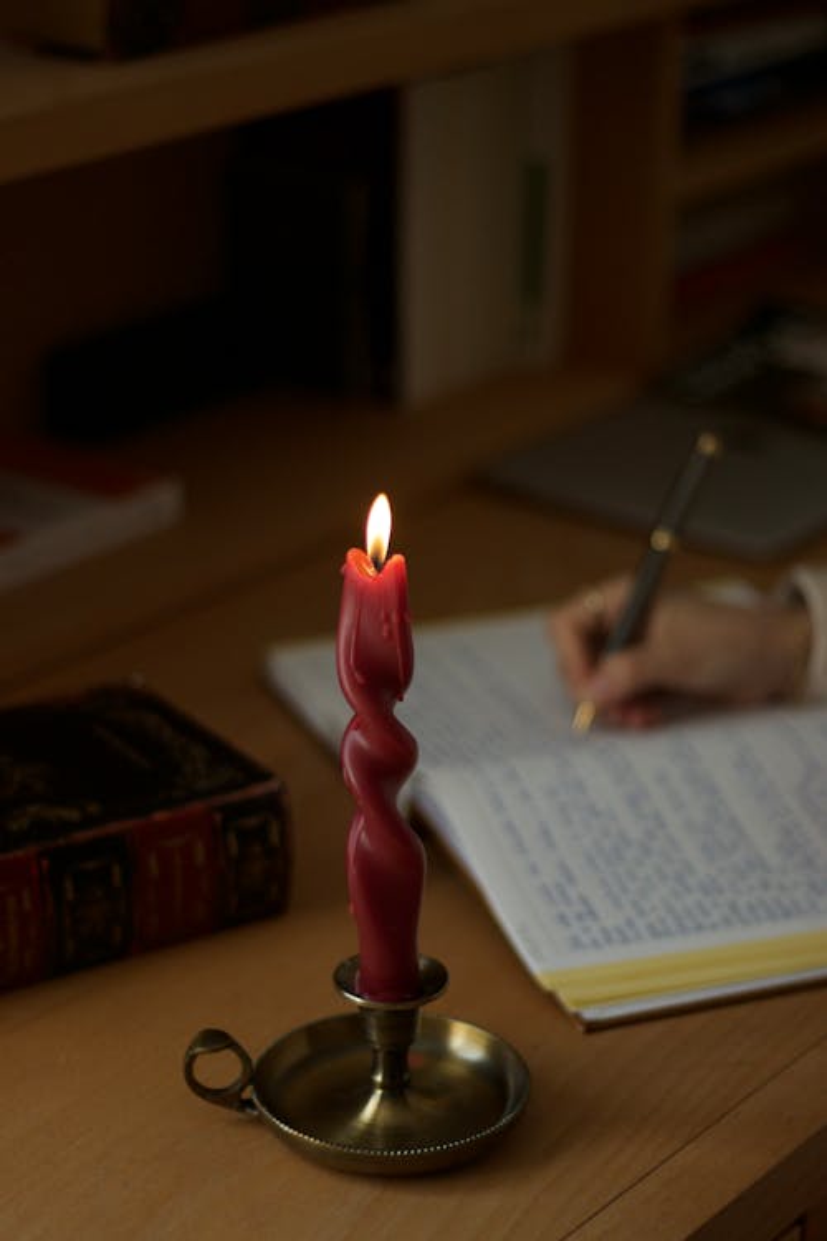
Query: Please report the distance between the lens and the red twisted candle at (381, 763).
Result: 3.6 feet.
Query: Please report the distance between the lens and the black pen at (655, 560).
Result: 4.8 feet.
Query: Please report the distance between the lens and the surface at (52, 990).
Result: 4.1 feet.
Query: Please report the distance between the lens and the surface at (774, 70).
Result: 6.5 feet.
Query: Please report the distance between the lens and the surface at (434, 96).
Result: 5.7 feet.
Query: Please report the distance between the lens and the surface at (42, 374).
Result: 5.6 feet.
